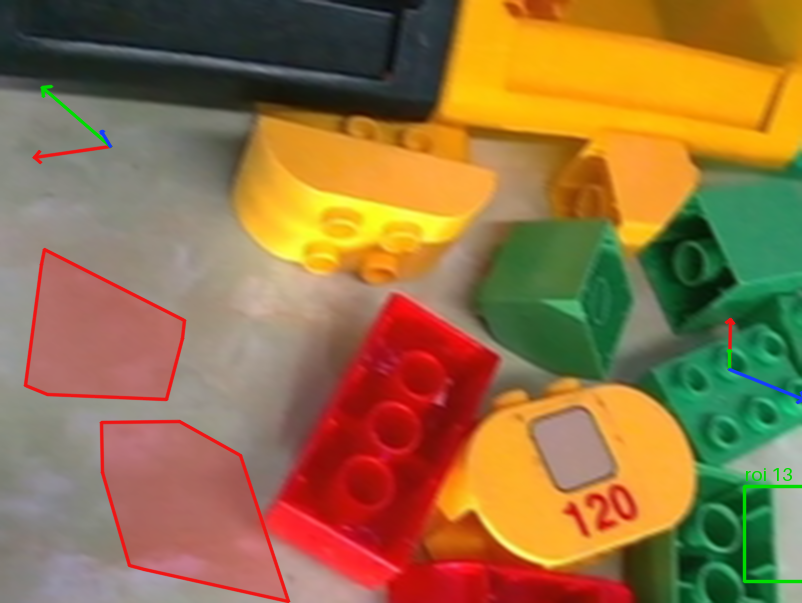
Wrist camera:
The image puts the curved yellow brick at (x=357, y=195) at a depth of two hundred forty-one millimetres.
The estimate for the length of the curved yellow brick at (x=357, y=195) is sixty-four millimetres.
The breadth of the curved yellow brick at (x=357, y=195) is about thirty-nine millimetres.
